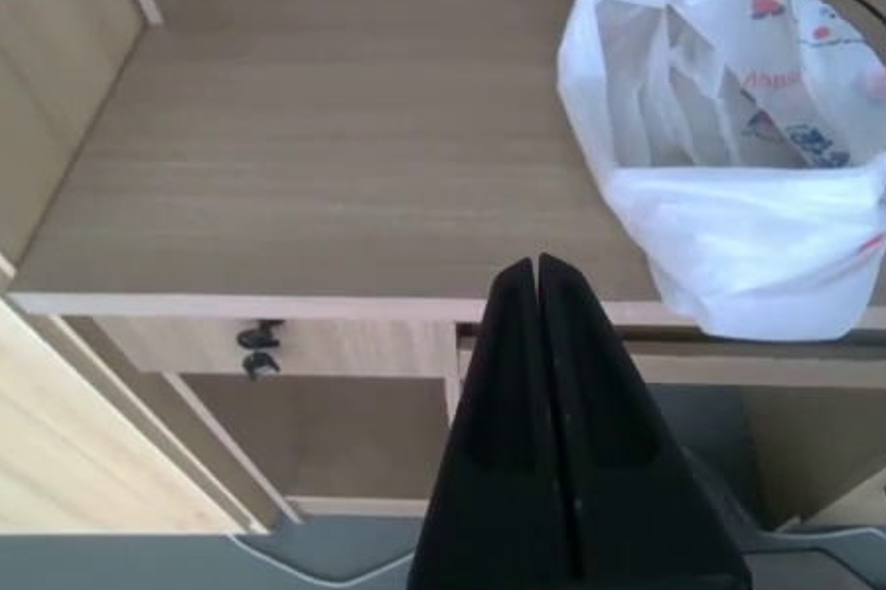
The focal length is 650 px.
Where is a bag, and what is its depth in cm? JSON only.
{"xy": [738, 129], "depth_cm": 55.1}
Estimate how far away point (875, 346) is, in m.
0.545
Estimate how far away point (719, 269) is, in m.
0.399
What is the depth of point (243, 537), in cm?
106.5
